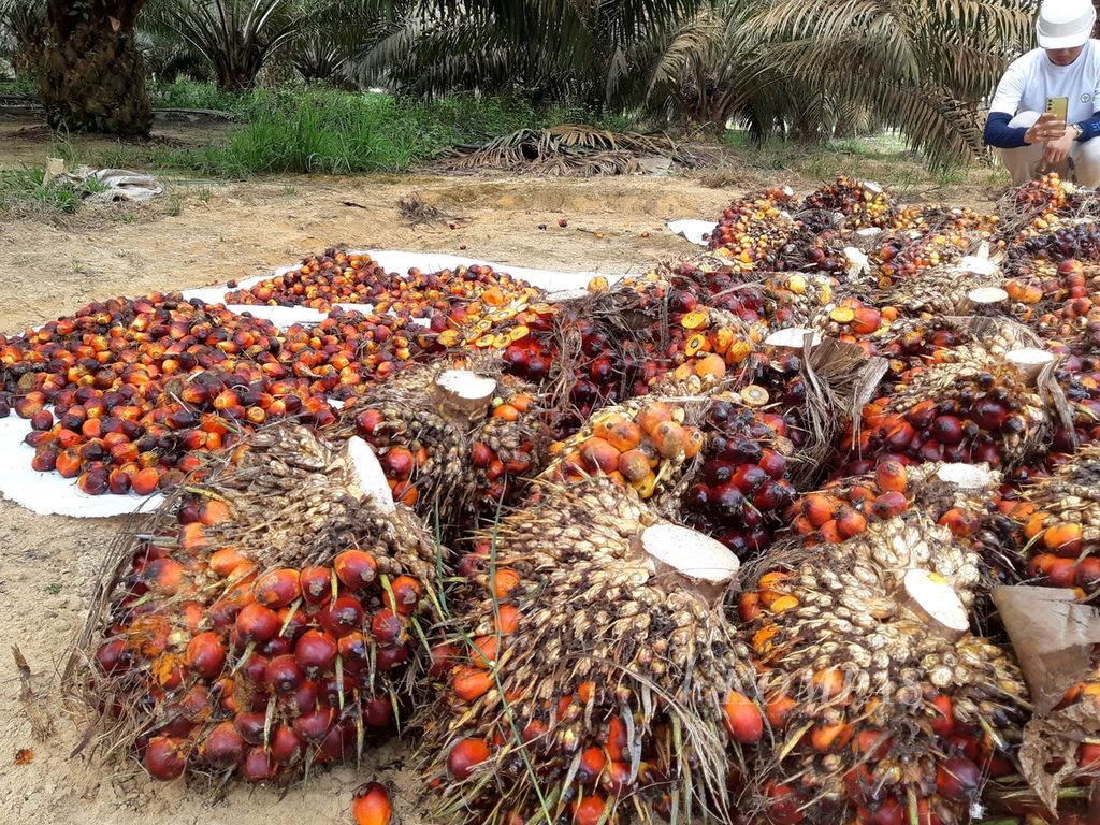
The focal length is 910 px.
**Under 1.4 m from the camera, the point at <646, 609>?**
Yep

**If I'm looking through this camera, how far away is the oil palm fresh fruit bunch located at <261, 616>, in m?**
0.782

**Which is farther out, the point at <431, 596> or the point at <197, 435>?**
point at <197, 435>

**If you stretched a string from the oil palm fresh fruit bunch located at <261, 616> straight to the white cut stalk end located at <691, 559>, how long would it be, in m?**
0.374

**Straight-line distance, the point at <431, 596> to the point at <646, 609>, in m?**
0.195

**dist the point at <297, 469> to the point at <197, 435>, in m?**
0.356

**Checking: how far is the white cut stalk end located at <691, 559> from my camera right now, in m?**
0.796

**how about the point at <297, 469>, is it farther than 2 m from the camera**
Nope

